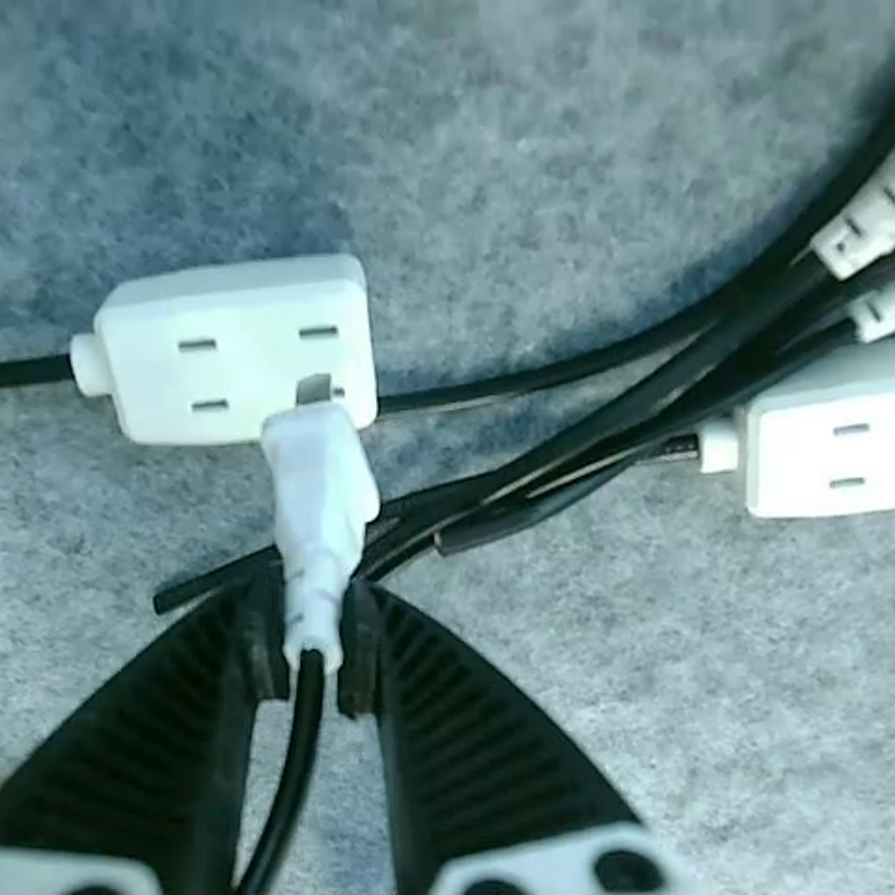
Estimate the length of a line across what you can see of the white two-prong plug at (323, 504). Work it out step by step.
True span ≈ 4.1 cm
Opposite edges: (312, 404), (341, 659)
Span in the image = √((341 - 312)² + (659 - 404)²) = 257 px
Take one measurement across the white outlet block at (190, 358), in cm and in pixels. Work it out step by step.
True span ≈ 5.8 cm
Opposite edges: (73, 371), (370, 339)
Span in the image = √((370 - 73)² + (371 - 339)²) = 299 px
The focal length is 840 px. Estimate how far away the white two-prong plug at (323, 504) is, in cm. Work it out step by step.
Distance = focal length × true span / span in the image = 840 × 4.1 / 257 = 13.4 cm
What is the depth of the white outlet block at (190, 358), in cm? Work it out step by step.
Distance = focal length × true span / span in the image = 840 × 5.8 / 299 = 16.3 cm
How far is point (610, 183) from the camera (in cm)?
16.1
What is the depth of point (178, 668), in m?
0.10
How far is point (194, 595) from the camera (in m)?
0.20
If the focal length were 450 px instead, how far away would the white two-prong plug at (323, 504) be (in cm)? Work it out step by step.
Distance = focal length × true span / span in the image = 450 × 4.1 / 257 = 7.2 cm
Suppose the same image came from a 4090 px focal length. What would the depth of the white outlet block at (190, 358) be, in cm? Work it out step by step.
Distance = focal length × true span / span in the image = 4090 × 5.8 / 299 = 79.3 cm
